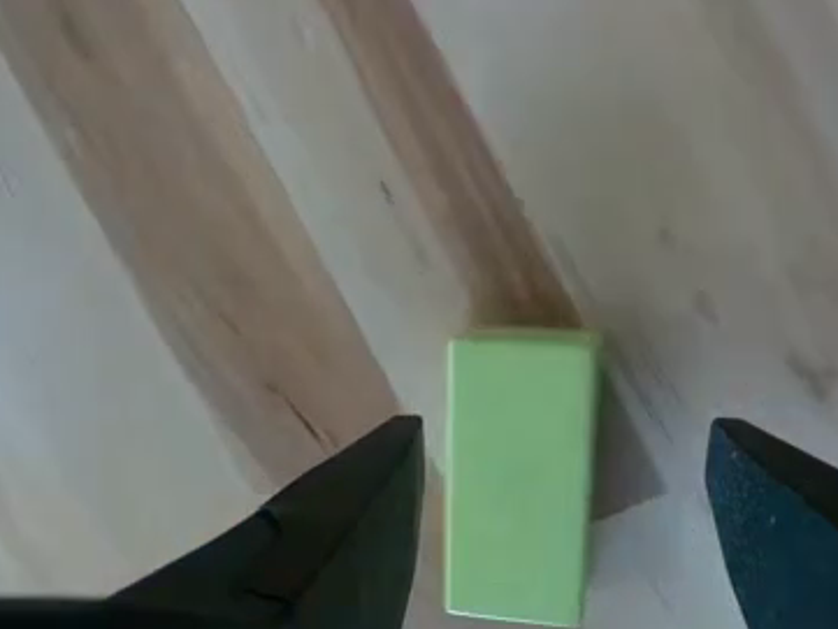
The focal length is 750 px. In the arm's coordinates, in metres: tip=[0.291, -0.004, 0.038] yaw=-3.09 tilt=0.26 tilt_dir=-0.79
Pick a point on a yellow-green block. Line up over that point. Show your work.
Yellow-green block: at (523, 476)
Where the gripper would land: (597, 393)
Offset right in the image ~ -0.015 m
Offset up in the image ~ -0.018 m
Image right, in the arm's axes = (cos(yaw), sin(yaw)) = (cos(-3.09), sin(-3.09)) = (-0.999, -0.052)
Image up, in the arm's axes = (-sin(yaw), cos(yaw)) = (0.052, -0.999)
Move = offset right * image right + offset up * image up = -0.015 * (-0.999, -0.052) + (-0.018) * (0.052, -0.999) = (0.014, 0.019) m
Goal = tip + move = (0.291, -0.004) + (0.014, 0.019) = (0.305, 0.015) m
Length of the move = sqrt(0.014**2 + 0.019**2) = 0.024 m
Lined up before moving (within 0.02 m)? 0.024 >= 0.02, so no
